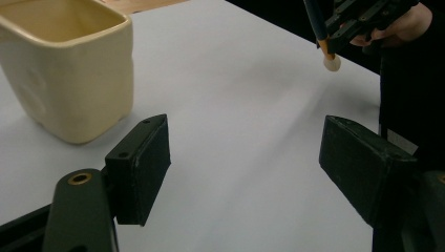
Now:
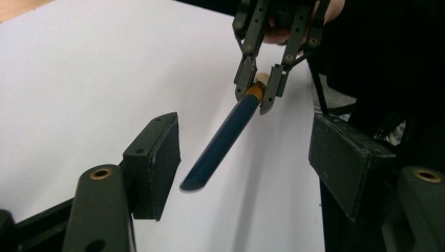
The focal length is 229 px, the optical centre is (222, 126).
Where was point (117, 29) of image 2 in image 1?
[221, 32]
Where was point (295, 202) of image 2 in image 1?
hidden
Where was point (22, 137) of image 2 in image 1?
[155, 85]
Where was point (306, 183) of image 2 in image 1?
hidden
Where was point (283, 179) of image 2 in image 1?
hidden
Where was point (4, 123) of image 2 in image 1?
[145, 73]
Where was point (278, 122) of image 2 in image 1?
hidden
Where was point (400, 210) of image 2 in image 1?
on the gripper
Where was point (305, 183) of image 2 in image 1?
hidden
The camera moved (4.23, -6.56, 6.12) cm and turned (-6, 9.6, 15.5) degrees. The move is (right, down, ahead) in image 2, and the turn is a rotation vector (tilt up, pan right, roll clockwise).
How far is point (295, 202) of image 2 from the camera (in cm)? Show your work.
Same point in image 1: hidden, so can't triangulate
Depth by eye ≈ 24.0 cm
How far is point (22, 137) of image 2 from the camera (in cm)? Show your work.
Same point in image 1: (155, 85)
Lens distortion: small
Corrected for the turn = (155, 85) rotated by (6, -9.6, -15.5) degrees = (96, 83)
Shift in x = 96 − 22 = 74 px
Pixels from centre = 96 − 222 = -126 px
Depth = (focal length × move right − pixels from centre × move ahead) / shift = (229 × 4.23 − (-126) × 6.12) / 74 = (968.67 − (-771.12)) / 74 = 1739.79 / 74 = 23.5 cm
